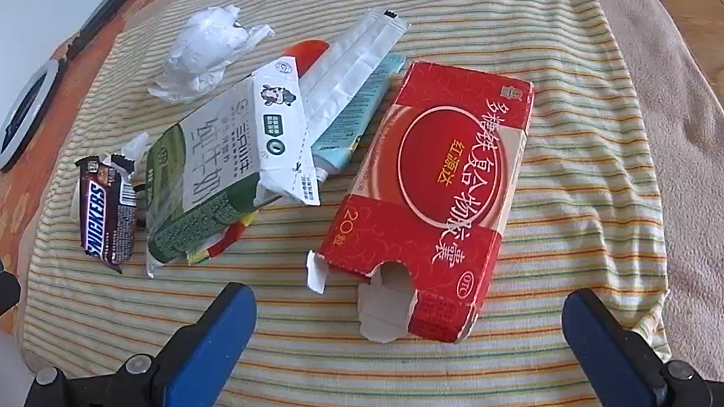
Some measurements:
Q1. What's the red box at [434, 193]'s width (mm)? Roughly is fine. Return JSON.
A1. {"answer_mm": 78}

Q2. Depth to the red box at [434, 193], please. (in mm) Roughly is fine. Return JSON.
A2. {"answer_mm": 181}

